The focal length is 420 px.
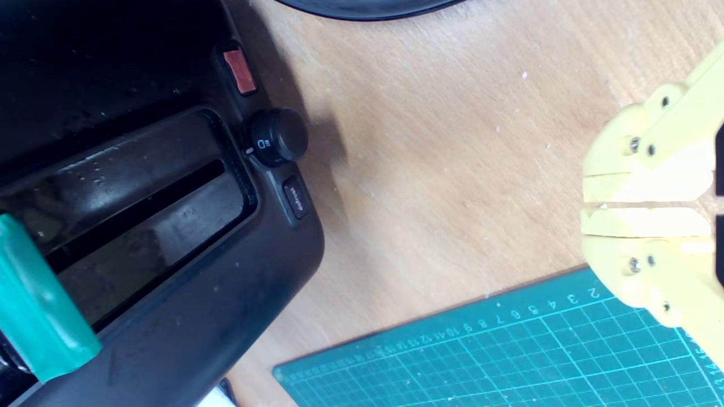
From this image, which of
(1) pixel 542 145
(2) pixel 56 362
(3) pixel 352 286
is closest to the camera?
(2) pixel 56 362

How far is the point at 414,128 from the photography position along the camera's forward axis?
0.287 metres

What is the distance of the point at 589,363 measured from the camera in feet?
1.011

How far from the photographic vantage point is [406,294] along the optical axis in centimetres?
36.4

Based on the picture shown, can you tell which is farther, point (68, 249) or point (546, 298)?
point (546, 298)

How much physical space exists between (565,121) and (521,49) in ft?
0.159

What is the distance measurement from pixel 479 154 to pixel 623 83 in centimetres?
8.5

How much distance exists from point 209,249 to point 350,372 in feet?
0.907

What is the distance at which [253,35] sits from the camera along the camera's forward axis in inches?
12.29

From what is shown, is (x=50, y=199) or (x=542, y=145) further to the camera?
(x=542, y=145)

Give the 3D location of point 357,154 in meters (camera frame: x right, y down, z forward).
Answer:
(0.006, -0.047, 0.319)

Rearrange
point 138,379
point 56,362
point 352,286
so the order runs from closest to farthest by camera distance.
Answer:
1. point 56,362
2. point 138,379
3. point 352,286

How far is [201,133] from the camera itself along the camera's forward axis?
0.788 ft

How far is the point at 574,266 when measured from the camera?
281 mm

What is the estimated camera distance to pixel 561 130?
24.6 centimetres

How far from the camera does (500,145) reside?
266 millimetres

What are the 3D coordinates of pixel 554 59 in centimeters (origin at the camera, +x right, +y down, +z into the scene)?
(11.1, -8.5, 23.1)

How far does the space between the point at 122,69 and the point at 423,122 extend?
0.178 metres

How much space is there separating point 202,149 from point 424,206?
0.161 m

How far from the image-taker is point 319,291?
41.8cm

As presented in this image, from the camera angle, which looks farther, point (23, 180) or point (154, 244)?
point (154, 244)

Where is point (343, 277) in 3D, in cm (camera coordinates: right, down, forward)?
(-0.6, 5.9, 39.1)

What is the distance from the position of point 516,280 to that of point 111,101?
0.277 metres
